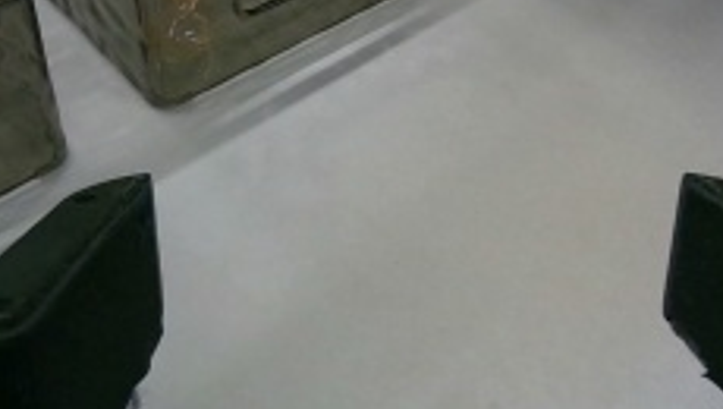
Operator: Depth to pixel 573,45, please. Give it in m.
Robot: 0.320
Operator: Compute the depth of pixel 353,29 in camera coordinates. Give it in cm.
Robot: 30.4
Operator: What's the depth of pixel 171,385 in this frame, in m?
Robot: 0.201
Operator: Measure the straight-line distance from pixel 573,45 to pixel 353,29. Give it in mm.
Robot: 106
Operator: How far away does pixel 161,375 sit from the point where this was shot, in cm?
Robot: 20.2
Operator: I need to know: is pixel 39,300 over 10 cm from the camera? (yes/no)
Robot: No.
